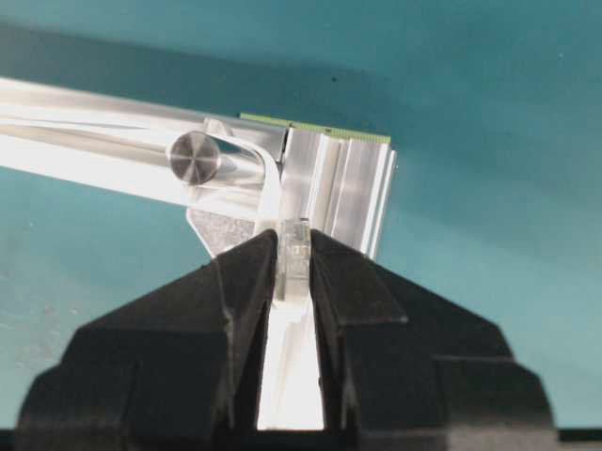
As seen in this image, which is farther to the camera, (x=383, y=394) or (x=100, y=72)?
(x=100, y=72)

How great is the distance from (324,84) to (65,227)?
0.110 meters

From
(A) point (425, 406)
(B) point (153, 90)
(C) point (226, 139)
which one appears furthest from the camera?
(B) point (153, 90)

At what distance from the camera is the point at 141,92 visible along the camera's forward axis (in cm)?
21.0

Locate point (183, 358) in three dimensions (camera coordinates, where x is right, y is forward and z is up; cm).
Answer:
(-1.4, 7.5, -1.5)

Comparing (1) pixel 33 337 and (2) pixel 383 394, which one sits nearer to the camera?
(2) pixel 383 394

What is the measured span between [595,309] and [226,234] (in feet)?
0.370

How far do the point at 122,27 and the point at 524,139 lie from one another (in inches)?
5.37

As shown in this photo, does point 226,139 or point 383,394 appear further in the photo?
point 226,139

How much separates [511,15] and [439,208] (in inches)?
2.36

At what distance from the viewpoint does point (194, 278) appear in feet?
0.347

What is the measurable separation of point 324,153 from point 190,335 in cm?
9.9

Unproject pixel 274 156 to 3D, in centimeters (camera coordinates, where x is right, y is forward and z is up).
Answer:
(-0.6, 17.2, 2.2)

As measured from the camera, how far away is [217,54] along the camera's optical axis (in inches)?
7.89

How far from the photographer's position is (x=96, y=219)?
8.76 inches

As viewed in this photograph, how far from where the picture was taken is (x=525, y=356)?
18.8cm

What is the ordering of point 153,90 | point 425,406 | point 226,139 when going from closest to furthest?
point 425,406, point 226,139, point 153,90

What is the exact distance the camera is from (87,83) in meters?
0.215

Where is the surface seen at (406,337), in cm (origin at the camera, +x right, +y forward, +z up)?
(1.5, 8.3, -1.4)

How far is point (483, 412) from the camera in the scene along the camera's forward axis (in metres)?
0.069

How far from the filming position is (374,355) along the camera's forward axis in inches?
3.11

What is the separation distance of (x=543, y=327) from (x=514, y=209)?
3.7 cm

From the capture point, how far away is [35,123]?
188 mm
